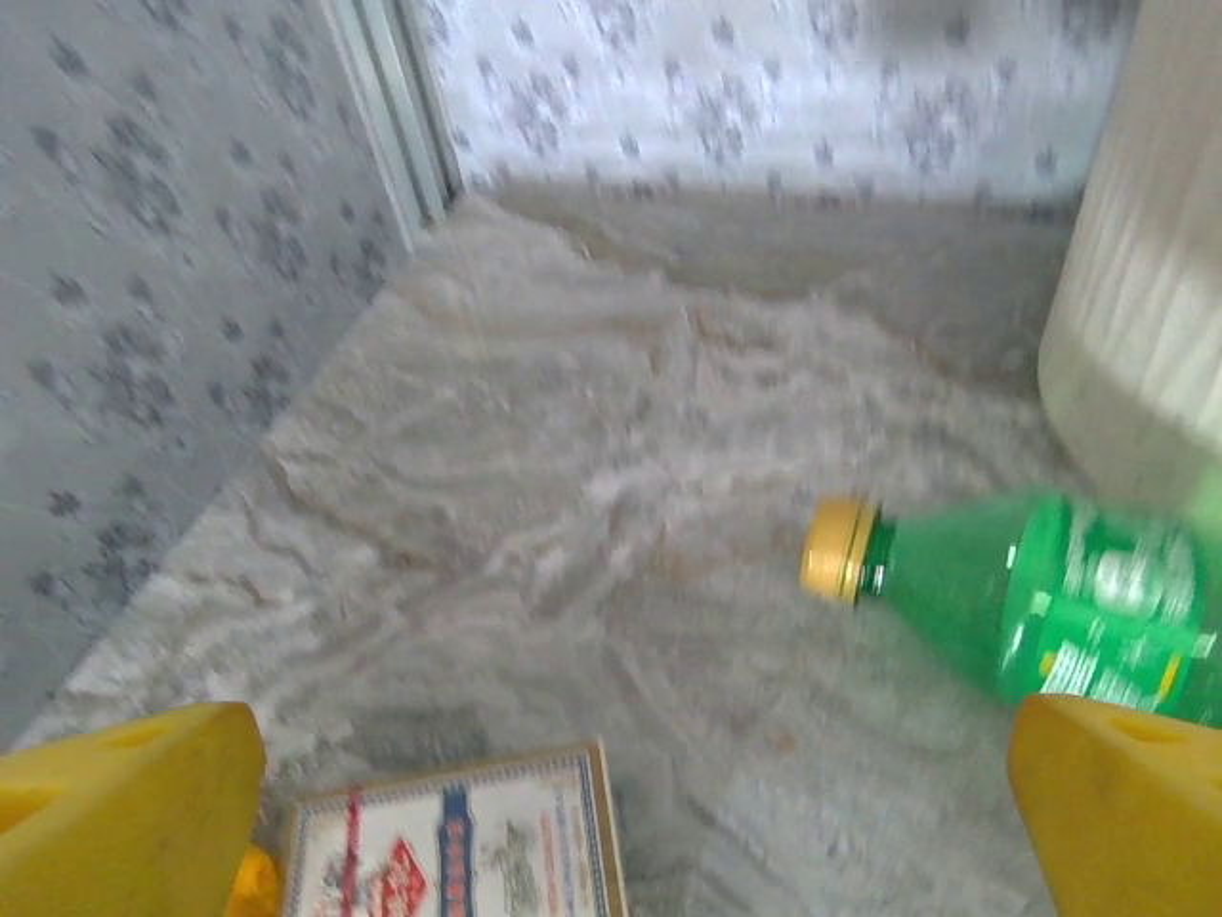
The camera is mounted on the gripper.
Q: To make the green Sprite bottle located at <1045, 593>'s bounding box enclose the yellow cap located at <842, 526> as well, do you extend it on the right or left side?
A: left
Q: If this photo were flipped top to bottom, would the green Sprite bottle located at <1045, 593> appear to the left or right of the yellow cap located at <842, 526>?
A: right
